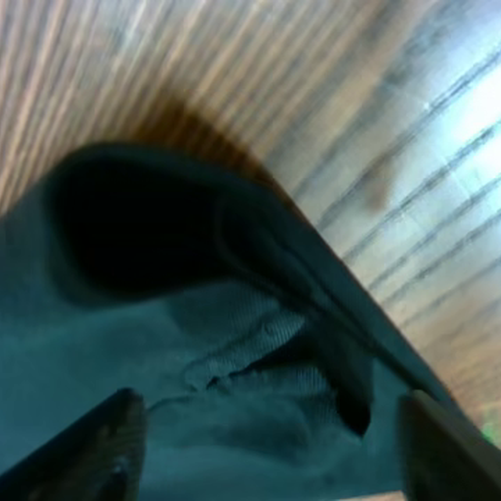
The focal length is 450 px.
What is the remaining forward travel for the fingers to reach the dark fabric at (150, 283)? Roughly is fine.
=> 1 inch forward.
